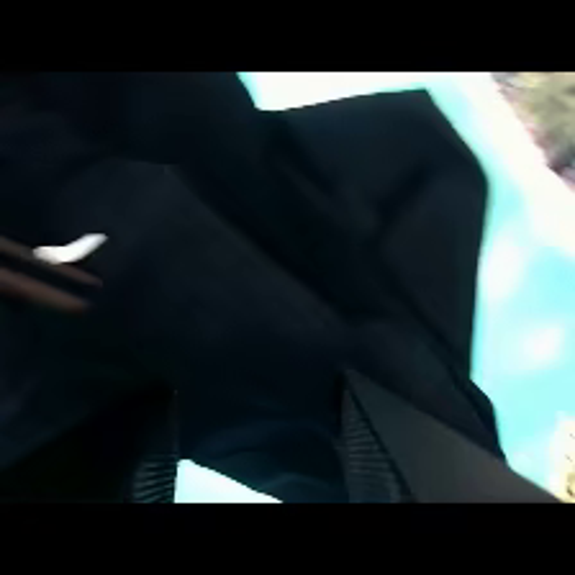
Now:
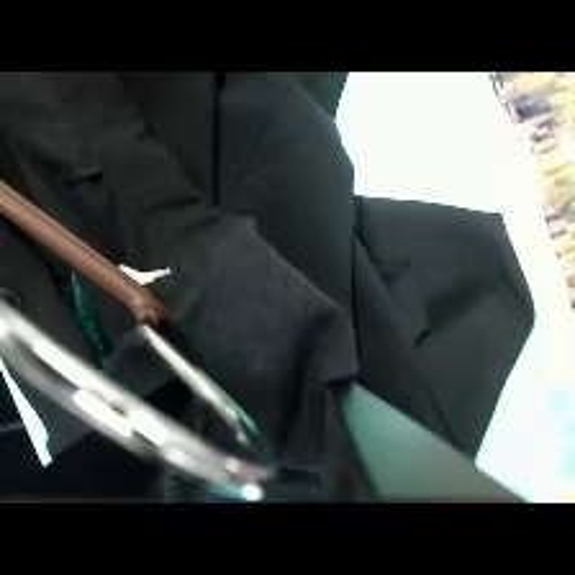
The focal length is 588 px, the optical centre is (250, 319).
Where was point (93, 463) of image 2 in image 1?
on the gripper
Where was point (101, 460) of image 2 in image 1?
on the gripper
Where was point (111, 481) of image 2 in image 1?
on the gripper
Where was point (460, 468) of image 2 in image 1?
on the gripper
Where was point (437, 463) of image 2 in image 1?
on the gripper
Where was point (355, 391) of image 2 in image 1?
on the gripper
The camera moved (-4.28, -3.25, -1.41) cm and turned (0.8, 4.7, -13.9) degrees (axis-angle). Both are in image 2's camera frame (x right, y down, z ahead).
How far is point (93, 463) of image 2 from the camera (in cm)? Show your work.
Match in image 1: it moves with the camera, so can't triangulate
Estimated depth ≈ 10.5 cm
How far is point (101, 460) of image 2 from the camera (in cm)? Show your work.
Match in image 1: it moves with the camera, so can't triangulate
Estimated depth ≈ 10.6 cm
